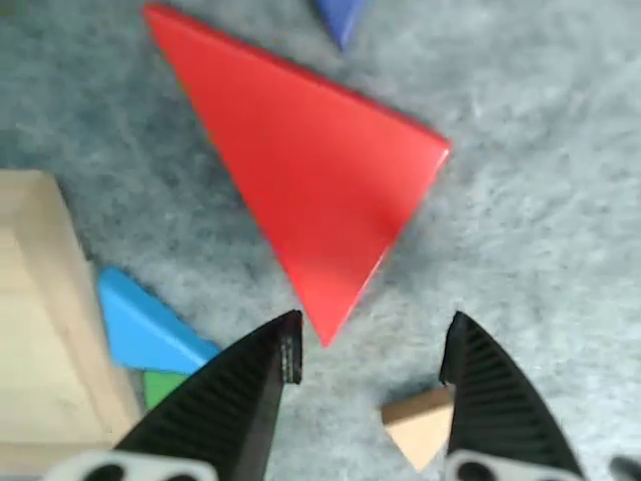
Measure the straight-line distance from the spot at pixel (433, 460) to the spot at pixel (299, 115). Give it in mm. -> 143 millimeters.
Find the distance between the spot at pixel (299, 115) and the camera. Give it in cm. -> 9.7 centimeters.
